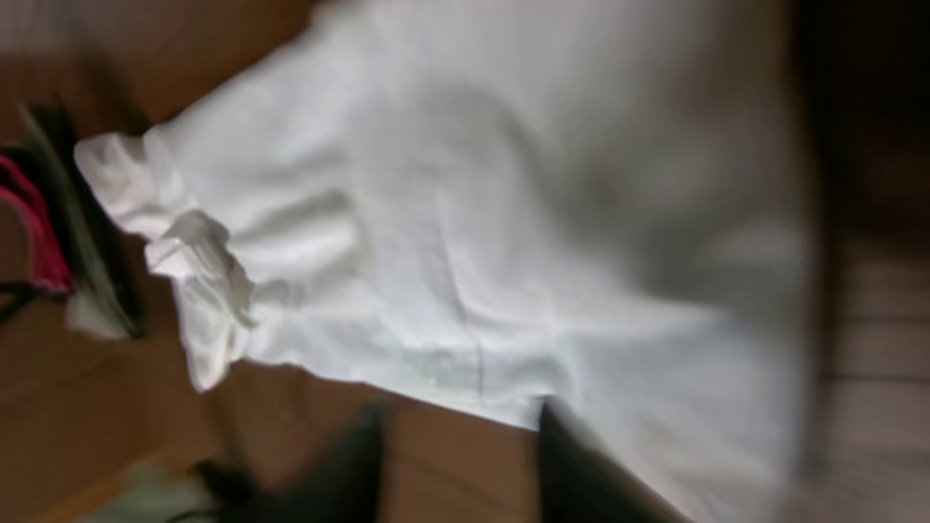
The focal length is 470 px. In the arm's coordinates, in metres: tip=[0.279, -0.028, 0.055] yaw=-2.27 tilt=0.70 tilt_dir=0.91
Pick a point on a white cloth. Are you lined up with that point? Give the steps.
White cloth: pixel (467, 212)
Going straight down, the gripper lands at: (597, 309)
Gap right in the image: about -0.047 m
Gap up in the image: about 0.019 m
Image right, in the arm's axes = (cos(yaw), sin(yaw)) = (cos(-2.27), sin(-2.27)) = (-0.644, -0.765)
Image up, in the arm's axes = (-sin(yaw), cos(yaw)) = (0.765, -0.644)
Move = gap right * image right + gap up * image up = -0.047 * (-0.644, -0.765) + 0.019 * (0.765, -0.644) = (0.045, 0.024) m
Target = tip + move = (0.279, -0.028) + (0.045, 0.024) = (0.324, -0.004) m
Distance to move = sqrt(0.045^2 + 0.024^2) = 0.051 m
Lined up (within 0.02 m)? 0.051 >= 0.02, so no
